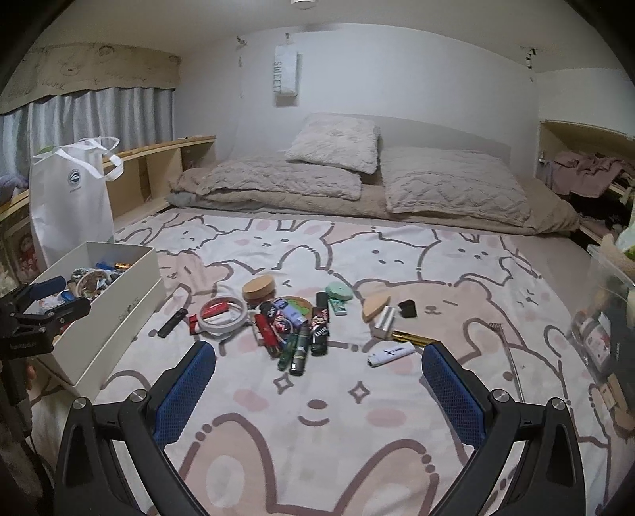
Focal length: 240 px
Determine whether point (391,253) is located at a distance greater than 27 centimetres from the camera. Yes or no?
Yes
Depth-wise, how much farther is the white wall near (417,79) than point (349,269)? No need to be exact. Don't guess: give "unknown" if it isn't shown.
Roughly 33 centimetres farther from the camera.
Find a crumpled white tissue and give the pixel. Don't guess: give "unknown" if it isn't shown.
unknown
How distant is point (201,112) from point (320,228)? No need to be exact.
roughly 117 centimetres
